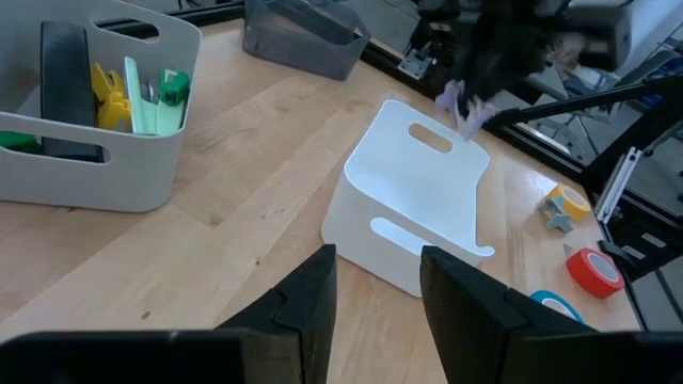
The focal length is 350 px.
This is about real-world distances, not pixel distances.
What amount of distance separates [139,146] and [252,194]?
4.64 inches

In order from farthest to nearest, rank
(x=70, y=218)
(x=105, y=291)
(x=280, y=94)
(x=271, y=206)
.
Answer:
(x=280, y=94), (x=271, y=206), (x=70, y=218), (x=105, y=291)

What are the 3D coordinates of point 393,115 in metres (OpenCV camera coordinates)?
(0.058, -0.095, 0.411)

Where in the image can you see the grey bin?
[96,117]

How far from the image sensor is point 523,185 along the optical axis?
1.910ft

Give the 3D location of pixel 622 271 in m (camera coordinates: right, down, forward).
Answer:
(0.411, 0.112, 0.504)

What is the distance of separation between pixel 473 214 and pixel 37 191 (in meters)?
0.352

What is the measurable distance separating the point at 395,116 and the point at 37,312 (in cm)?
35.9

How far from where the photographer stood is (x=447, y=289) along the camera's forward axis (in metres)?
0.082

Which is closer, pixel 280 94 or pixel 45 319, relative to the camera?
pixel 45 319

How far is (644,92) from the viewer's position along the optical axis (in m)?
0.581

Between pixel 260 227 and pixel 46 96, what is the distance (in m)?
0.181

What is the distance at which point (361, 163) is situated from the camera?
0.422 metres

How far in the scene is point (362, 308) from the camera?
28.6 centimetres

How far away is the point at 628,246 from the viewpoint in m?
0.715

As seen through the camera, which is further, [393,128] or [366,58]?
[366,58]

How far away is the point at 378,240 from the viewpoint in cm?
28.5

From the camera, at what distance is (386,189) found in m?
0.414
